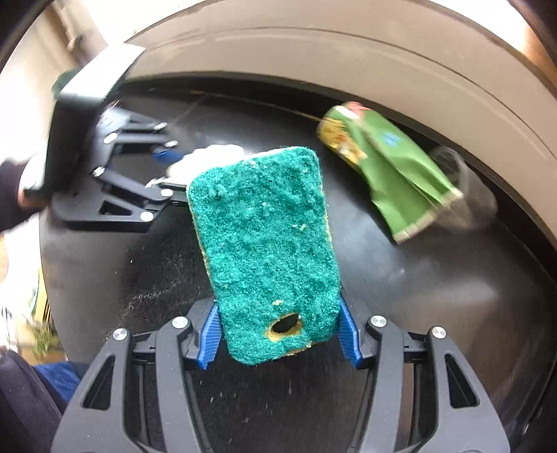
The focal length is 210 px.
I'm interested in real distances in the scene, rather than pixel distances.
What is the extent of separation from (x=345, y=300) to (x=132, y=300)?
20.6cm

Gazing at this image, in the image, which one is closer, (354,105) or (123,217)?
(123,217)

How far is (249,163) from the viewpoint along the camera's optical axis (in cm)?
8.9

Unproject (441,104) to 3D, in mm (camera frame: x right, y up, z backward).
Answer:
(150, 115, -131)

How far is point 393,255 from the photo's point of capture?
0.509ft

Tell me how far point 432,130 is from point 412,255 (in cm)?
12.7

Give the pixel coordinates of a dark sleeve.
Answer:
(14, 195)

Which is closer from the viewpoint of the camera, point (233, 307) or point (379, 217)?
point (233, 307)

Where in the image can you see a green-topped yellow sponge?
(265, 244)

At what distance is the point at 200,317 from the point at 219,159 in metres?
0.135

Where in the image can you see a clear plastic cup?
(467, 188)

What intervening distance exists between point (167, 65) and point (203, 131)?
0.247m

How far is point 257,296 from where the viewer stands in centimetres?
9.3

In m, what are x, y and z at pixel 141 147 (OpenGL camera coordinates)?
(-0.121, 0.071, -0.149)

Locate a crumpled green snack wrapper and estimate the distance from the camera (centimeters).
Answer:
(386,174), 15.2 centimeters

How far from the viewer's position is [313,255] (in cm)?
9.6

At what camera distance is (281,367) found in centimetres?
13.7

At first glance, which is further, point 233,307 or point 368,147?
point 368,147

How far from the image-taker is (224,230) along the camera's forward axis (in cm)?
9.0

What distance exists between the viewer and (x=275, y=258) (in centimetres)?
9.4

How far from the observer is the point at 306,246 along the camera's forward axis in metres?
0.095
